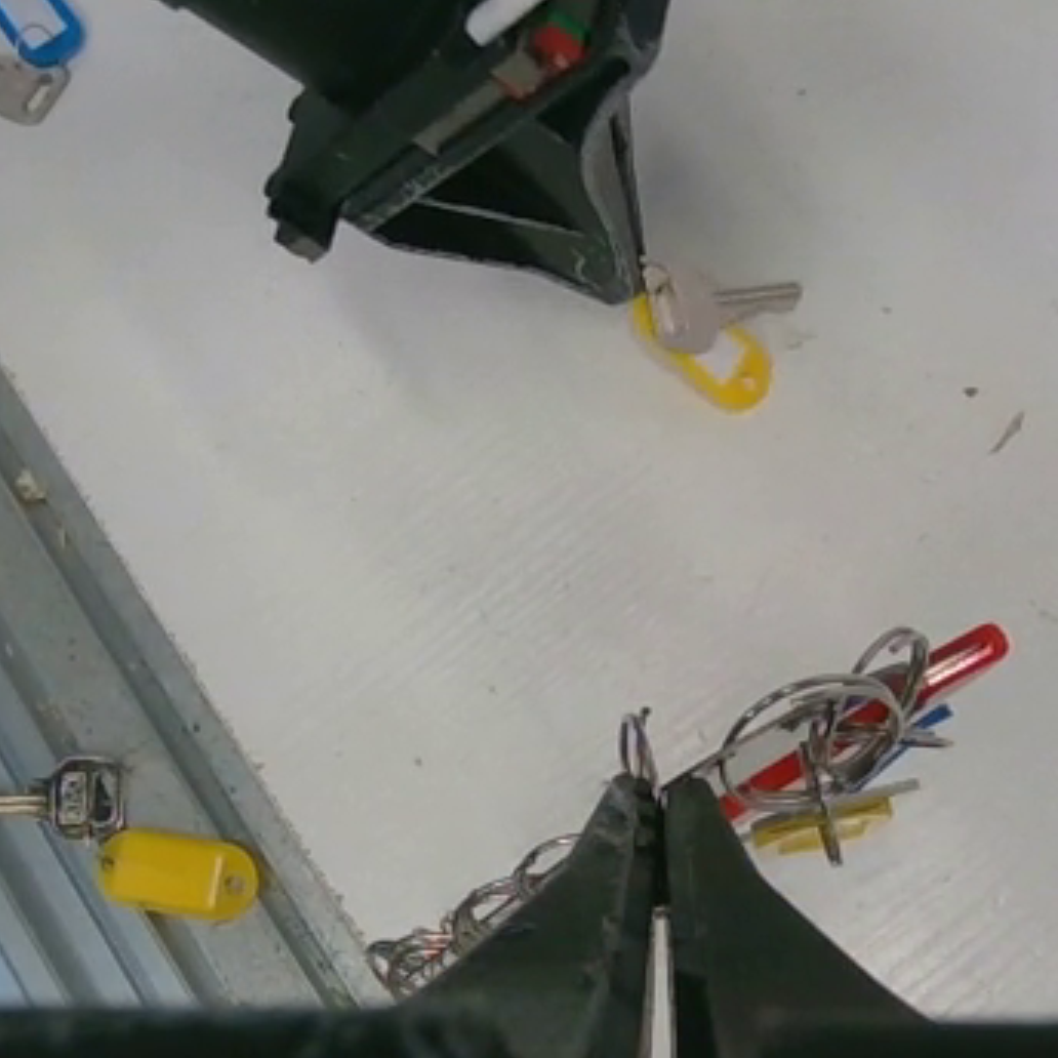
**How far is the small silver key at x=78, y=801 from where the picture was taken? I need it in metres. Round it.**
roughly 0.35 m

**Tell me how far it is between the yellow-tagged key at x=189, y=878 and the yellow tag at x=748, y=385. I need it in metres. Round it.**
roughly 0.21 m

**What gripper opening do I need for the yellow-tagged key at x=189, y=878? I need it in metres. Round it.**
roughly 0.02 m

